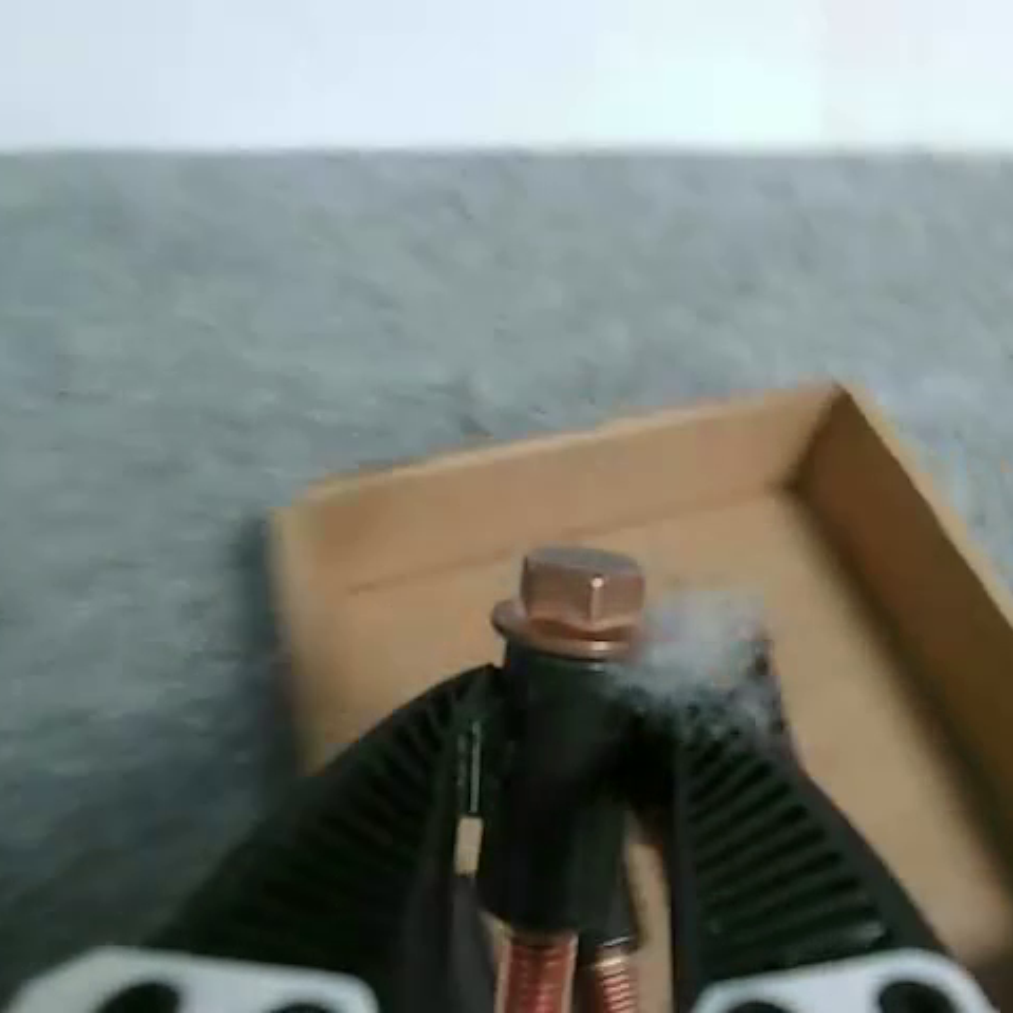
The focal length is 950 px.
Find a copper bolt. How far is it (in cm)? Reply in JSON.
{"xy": [579, 606], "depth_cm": 11.9}
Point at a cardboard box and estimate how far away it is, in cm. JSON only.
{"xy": [940, 722], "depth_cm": 23.8}
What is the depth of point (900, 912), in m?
0.084
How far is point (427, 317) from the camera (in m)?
0.320
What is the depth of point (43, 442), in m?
0.270
